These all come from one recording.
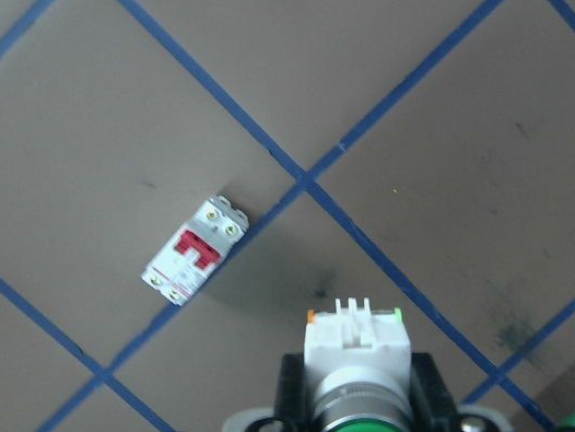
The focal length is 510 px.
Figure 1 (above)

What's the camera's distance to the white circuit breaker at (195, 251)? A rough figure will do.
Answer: The distance from the camera to the white circuit breaker at (195, 251) is 381mm.
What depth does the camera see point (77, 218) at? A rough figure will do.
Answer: In this image, the depth of point (77, 218) is roughly 419mm.
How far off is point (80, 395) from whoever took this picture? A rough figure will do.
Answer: Point (80, 395) has a depth from the camera of 450mm.
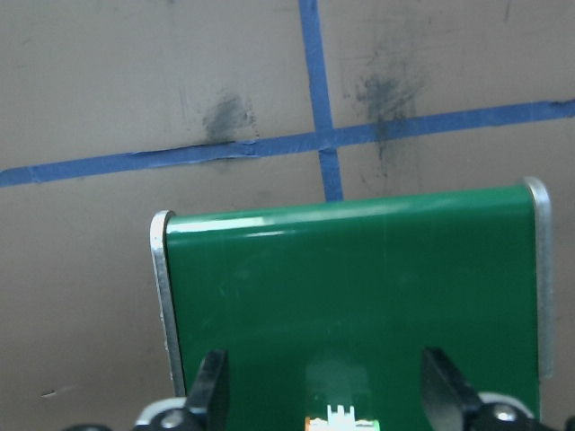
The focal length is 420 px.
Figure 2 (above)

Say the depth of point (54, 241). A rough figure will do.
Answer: Point (54, 241) has a depth from the camera of 249mm.
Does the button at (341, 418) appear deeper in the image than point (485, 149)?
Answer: No
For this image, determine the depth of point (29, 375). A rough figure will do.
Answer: The camera's distance to point (29, 375) comes out to 263mm.
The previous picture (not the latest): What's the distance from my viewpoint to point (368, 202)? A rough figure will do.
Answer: The depth of point (368, 202) is 413mm.
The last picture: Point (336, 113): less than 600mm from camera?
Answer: Yes
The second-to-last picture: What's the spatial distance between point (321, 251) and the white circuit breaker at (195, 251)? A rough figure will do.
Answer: Taking depth into account, point (321, 251) and the white circuit breaker at (195, 251) are 105mm apart.
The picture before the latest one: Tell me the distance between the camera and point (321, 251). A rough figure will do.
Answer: Point (321, 251) is at a depth of 422mm.
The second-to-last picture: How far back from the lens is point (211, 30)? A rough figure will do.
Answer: The camera is separated from point (211, 30) by 387mm.
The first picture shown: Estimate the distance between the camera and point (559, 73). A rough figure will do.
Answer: Measured from the camera, point (559, 73) is 388mm away.
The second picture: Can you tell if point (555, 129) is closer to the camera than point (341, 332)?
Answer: No
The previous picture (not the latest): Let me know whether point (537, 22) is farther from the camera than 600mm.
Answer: No
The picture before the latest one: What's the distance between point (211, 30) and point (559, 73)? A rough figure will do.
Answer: The estimated distance from point (559, 73) to point (211, 30) is 277mm.
